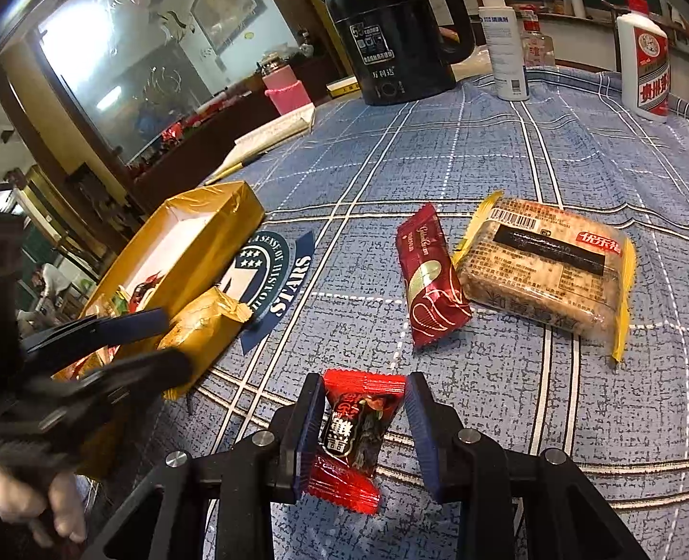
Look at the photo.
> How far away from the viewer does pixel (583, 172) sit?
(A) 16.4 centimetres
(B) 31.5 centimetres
A
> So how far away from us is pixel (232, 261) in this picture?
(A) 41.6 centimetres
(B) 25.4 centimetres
B
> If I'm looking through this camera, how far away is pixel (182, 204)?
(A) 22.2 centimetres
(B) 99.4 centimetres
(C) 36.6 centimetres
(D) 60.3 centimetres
C
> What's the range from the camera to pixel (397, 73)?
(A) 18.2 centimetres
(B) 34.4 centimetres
B
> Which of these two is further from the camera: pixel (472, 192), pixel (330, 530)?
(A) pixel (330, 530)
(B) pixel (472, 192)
B
